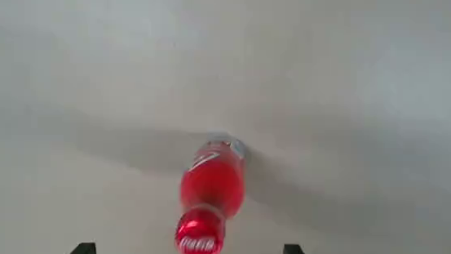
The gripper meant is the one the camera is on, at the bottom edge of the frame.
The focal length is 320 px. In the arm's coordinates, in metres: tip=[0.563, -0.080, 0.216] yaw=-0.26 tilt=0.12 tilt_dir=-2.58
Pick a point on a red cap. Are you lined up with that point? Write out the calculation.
Red cap: pixel (201, 230)
Where the gripper would land: (201, 214)
Gap right in the image ≈ 0.001 m
Gap up in the image ≈ -0.006 m
Image right, in the arm's axes = (cos(yaw), sin(yaw)) = (cos(-0.26), sin(-0.26)) = (0.966, -0.257)
Image up, in the arm's axes = (-sin(yaw), cos(yaw)) = (0.257, 0.966)
Move = gap right · image right + gap up · image up = 0.001 · (0.966, -0.257) + (-0.006) · (0.257, 0.966) = (-0.001, -0.006) m
Goal = tip + move = (0.563, -0.080) + (-0.001, -0.006) = (0.562, -0.086) m
Length of the move = √((-0.001)² + (-0.006)²) = 0.006 m
Lined up (within 0.02 m)? 0.006 < 0.02, so yes
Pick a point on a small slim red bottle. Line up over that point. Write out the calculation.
Small slim red bottle: pixel (213, 184)
Where the gripper would land: (201, 214)
Gap right in the image ≈ 0.004 m
Gap up in the image ≈ 0.004 m
Image right, in the arm's axes = (cos(yaw), sin(yaw)) = (cos(-0.26), sin(-0.26)) = (0.966, -0.257)
Image up, in the arm's axes = (-sin(yaw), cos(yaw)) = (0.257, 0.966)
Move = gap right · image right + gap up · image up = 0.004 · (0.966, -0.257) + 0.004 · (0.257, 0.966) = (0.005, 0.003) m
Goal = tip + move = (0.563, -0.080) + (0.005, 0.003) = (0.568, -0.077) m
Length of the move = √(0.005² + 0.003²) = 0.006 m
Lined up before the move (within 0.02 m)? 0.006 < 0.02, so yes
